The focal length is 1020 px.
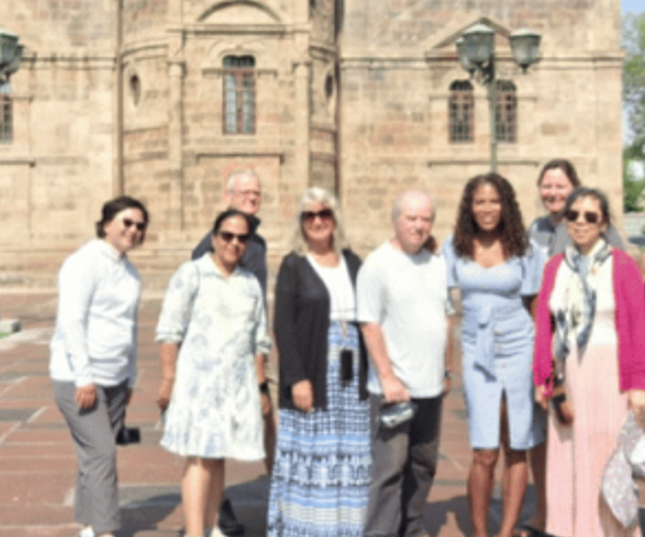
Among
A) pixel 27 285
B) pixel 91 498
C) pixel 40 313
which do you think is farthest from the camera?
pixel 27 285

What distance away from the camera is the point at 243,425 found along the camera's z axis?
549 cm

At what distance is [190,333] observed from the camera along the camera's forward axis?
5.56 metres

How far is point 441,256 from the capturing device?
19.1 feet

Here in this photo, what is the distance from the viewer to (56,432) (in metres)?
8.54

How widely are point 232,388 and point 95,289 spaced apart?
3.01 ft

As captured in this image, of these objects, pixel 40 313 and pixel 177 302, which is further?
pixel 40 313

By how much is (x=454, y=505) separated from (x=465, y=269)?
6.27 ft

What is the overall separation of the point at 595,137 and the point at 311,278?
27626 mm

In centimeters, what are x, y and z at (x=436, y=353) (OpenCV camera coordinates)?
(61, 45, 563)

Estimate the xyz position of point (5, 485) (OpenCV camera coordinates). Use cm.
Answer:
(-211, 144, 674)

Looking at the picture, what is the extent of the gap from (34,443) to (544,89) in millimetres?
25937

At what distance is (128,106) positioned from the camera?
28.4 meters

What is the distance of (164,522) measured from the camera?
20.3 feet

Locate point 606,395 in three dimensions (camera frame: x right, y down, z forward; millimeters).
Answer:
(1436, 635, 5425)

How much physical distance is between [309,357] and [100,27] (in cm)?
2615

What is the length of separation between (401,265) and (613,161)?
27.3 metres

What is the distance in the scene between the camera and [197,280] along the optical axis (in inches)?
219

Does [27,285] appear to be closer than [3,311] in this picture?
No

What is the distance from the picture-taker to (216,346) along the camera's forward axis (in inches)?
217

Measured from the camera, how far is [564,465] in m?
5.53

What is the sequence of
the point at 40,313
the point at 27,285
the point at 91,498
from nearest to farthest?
the point at 91,498, the point at 40,313, the point at 27,285
